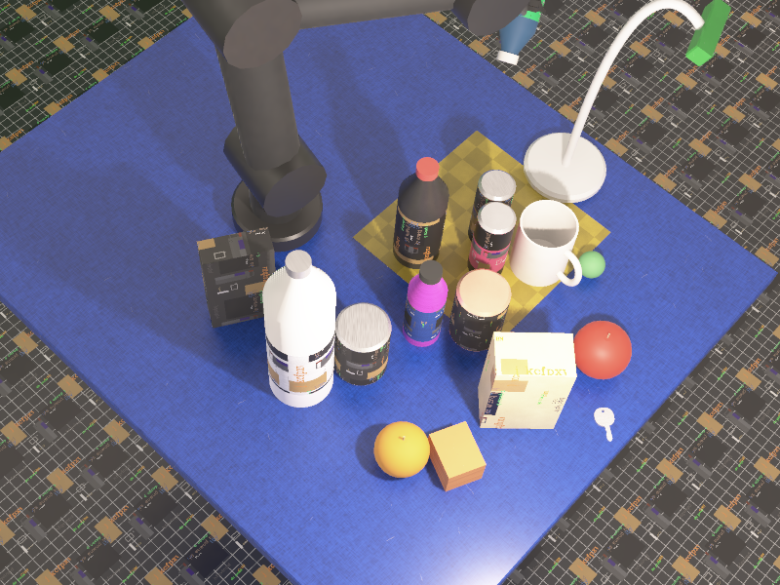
From the bottle at 425,305 to the block at 455,456 it is 0.2 metres.
Measured from the camera, the bottle at 425,305 is 1.5 metres away.
Of the spot at pixel 216,104 and the spot at pixel 397,448, the shallower in depth is the spot at pixel 397,448.
From where the picture was taken, the block at 455,456 is about 1.5 metres away.
Seen from the camera, the spot at pixel 710,395 lies at a depth of 2.7 metres.
The distance from the camera to the key at 604,420 is 1.6 metres.
